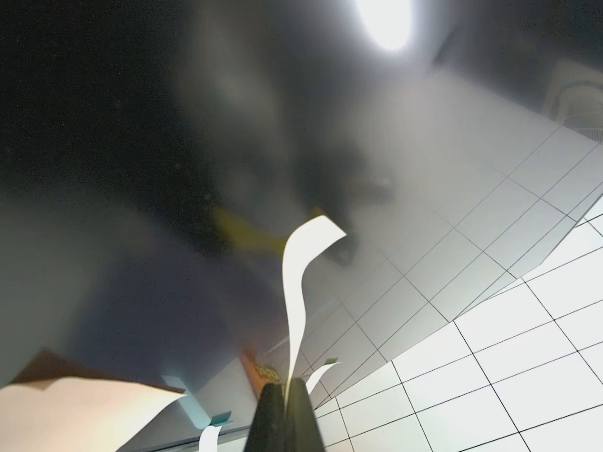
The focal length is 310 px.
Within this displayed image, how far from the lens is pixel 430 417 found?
70.6cm

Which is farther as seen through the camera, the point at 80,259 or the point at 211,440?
the point at 211,440

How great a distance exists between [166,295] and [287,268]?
0.134 feet

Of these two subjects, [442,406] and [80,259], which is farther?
[442,406]

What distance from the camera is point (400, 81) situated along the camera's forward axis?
0.223 ft

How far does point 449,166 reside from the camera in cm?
11.0

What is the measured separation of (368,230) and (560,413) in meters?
0.75

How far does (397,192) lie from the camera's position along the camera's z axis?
10.5 centimetres

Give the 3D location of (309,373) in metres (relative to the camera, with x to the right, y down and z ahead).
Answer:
(0.005, 0.103, 0.237)

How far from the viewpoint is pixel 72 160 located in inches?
1.74

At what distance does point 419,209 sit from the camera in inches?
4.88

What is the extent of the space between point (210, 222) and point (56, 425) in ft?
0.31

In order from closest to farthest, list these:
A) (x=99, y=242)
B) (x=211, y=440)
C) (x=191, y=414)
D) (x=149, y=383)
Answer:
(x=99, y=242), (x=149, y=383), (x=191, y=414), (x=211, y=440)

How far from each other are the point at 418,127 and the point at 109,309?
0.09 meters

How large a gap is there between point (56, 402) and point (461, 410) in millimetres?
782

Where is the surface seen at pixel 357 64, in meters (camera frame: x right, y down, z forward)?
(0.010, -0.029, 0.059)

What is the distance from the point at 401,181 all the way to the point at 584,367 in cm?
76.6

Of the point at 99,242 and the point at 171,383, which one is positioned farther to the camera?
the point at 171,383

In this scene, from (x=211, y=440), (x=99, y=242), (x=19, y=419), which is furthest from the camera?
(x=211, y=440)

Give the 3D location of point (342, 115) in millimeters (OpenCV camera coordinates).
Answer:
(8, -22, 67)

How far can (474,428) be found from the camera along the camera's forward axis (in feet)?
2.21

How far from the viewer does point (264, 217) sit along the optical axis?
80 millimetres

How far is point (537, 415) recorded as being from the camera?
0.64 m
